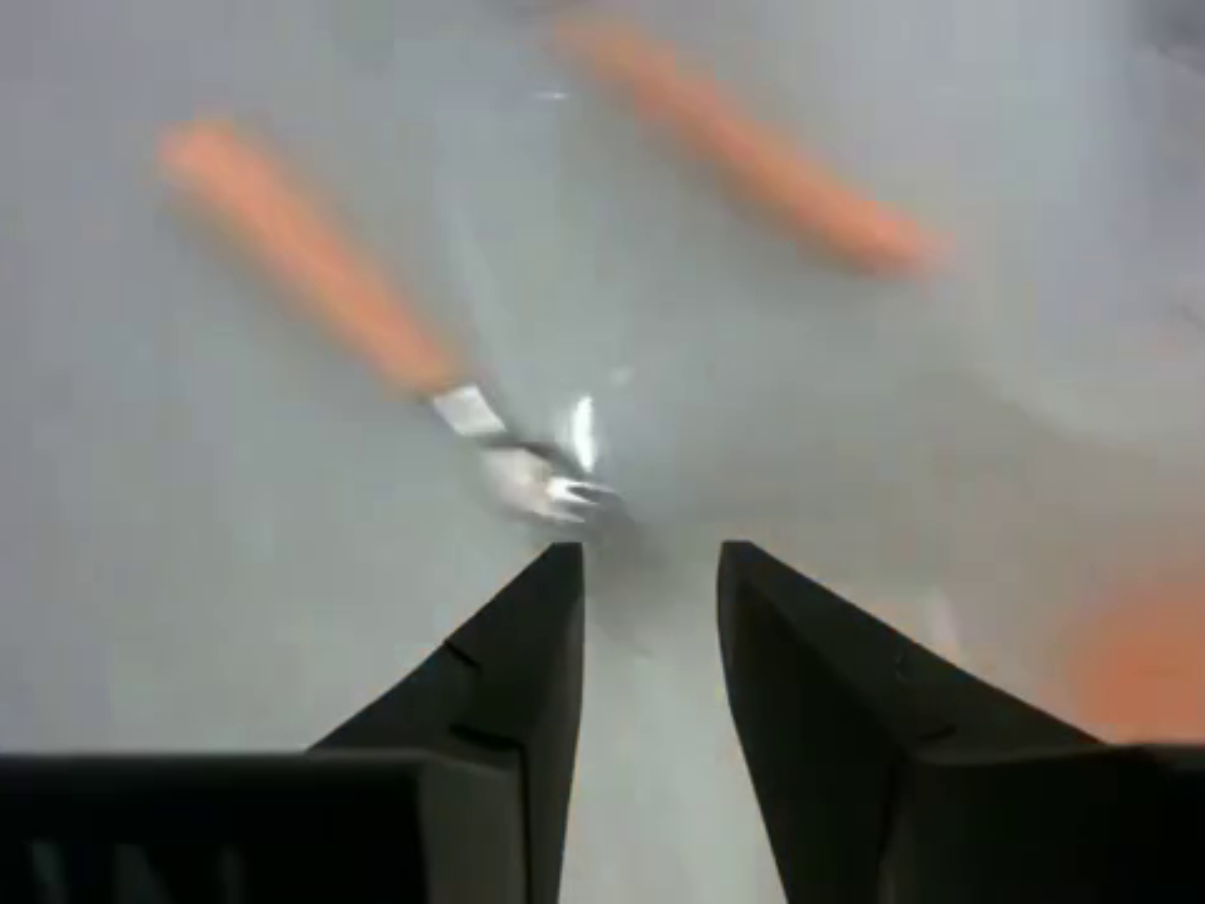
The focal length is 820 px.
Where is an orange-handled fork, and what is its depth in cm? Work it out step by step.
Pixel: (224, 172)
Endpoints: (181, 128), (581, 520)
Size in the image = √((581 - 181)² + (520 - 128)²) = 560 px
True size ≈ 17.9 cm
Depth = focal length · true size / size in the image = 820 · 17.9 / 560 = 26.2 cm
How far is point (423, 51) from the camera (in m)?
0.242
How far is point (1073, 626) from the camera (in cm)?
22.0
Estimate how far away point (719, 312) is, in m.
0.238
